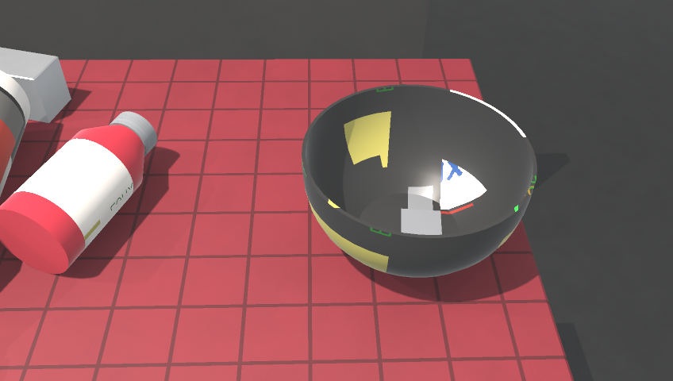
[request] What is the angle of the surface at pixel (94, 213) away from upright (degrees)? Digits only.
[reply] 12
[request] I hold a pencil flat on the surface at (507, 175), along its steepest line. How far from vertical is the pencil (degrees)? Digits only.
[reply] 20
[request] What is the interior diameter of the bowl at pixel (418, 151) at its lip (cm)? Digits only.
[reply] 12.5
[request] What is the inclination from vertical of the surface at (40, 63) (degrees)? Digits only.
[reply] 90
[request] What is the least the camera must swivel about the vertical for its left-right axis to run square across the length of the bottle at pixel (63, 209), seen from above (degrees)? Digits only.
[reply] 20
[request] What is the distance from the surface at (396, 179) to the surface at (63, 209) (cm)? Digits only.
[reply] 20.2
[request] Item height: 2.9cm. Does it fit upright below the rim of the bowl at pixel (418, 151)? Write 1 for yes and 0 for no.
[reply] 1
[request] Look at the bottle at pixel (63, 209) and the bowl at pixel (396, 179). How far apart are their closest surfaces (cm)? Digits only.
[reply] 10.6
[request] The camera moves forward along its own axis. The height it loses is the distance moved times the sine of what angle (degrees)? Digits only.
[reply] 44
